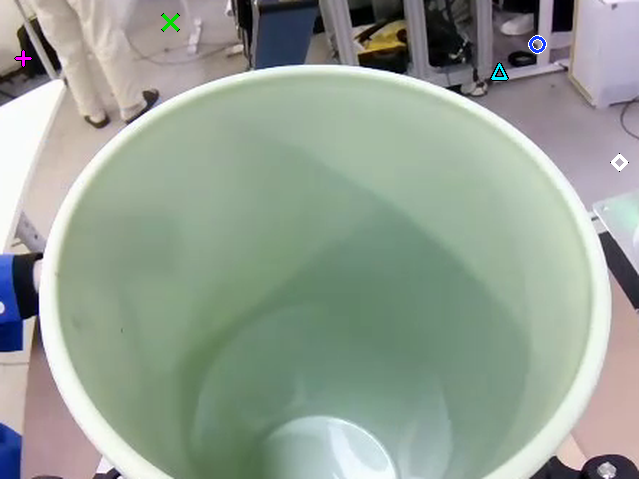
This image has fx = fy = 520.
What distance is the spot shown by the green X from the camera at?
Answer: Looking through the camera, the spot shown by the green X is about 10.8 feet away.
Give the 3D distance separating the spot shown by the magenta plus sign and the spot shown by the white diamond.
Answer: As the crow flies, the spot shown by the magenta plus sign to the spot shown by the white diamond is 11.9 feet.
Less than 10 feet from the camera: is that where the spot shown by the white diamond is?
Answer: yes
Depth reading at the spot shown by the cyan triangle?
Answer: Measured from the camera, the spot shown by the cyan triangle is 6.9 feet away.
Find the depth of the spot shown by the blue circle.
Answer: The depth of the spot shown by the blue circle is 6.8 feet.
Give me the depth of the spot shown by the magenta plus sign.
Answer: Measured from the camera, the spot shown by the magenta plus sign is 10.2 feet away.
